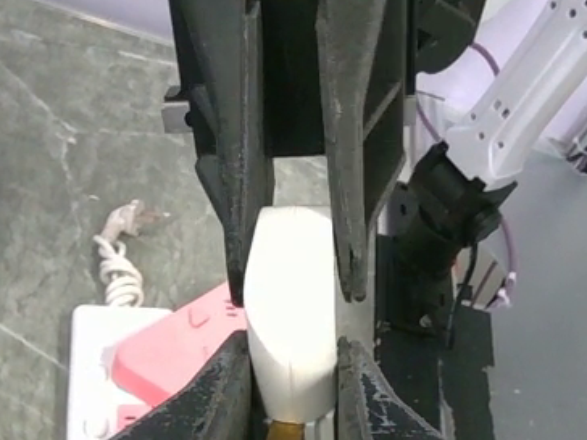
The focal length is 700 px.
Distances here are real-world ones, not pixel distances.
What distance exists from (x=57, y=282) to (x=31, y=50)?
300 millimetres

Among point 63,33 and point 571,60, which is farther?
point 63,33

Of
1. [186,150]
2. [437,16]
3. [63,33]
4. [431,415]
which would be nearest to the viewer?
[437,16]

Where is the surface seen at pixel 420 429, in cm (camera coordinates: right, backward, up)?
(1.7, -9.1, -2.8)

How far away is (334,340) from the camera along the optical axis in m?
0.122

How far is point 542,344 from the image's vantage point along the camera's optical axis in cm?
70.1

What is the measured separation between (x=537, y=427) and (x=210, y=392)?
0.599 metres

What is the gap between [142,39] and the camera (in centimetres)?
83.2

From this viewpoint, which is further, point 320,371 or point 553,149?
point 553,149

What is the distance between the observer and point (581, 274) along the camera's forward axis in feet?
2.605

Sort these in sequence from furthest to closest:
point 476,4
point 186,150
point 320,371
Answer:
point 186,150
point 476,4
point 320,371

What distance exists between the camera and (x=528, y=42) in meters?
0.538

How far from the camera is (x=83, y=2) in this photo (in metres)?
0.874

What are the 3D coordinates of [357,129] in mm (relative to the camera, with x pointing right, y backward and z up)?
(14, -155, 20)

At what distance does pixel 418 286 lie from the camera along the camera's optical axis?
681 mm

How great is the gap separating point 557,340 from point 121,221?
455mm

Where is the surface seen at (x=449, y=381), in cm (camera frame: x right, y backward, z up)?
(14.5, -63.3, -15.0)

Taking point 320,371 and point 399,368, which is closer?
point 320,371

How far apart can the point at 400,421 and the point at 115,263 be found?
0.514 metres

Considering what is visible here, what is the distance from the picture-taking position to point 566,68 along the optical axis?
20.44 inches

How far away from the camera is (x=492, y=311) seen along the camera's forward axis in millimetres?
710

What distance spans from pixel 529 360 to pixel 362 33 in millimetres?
595

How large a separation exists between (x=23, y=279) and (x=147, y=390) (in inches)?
6.35
